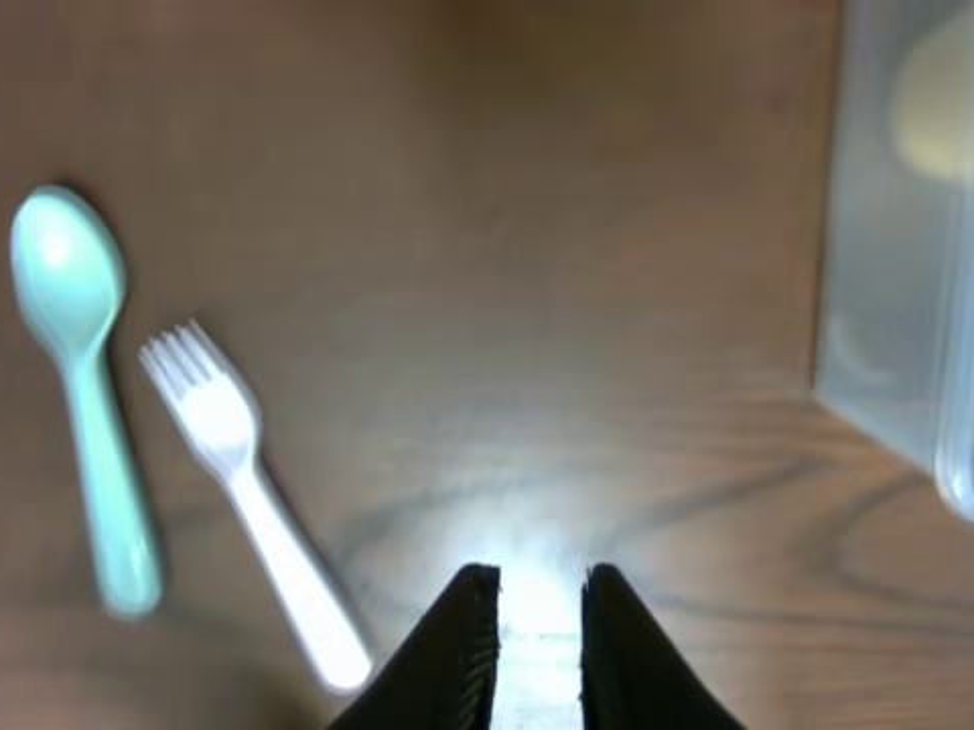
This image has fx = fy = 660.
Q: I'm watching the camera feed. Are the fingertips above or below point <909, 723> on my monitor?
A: Above.
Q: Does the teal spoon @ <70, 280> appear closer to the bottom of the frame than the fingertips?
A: No.
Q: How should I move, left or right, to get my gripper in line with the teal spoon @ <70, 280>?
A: Left.
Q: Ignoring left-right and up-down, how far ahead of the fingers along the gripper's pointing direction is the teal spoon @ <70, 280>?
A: 15.0 centimetres.
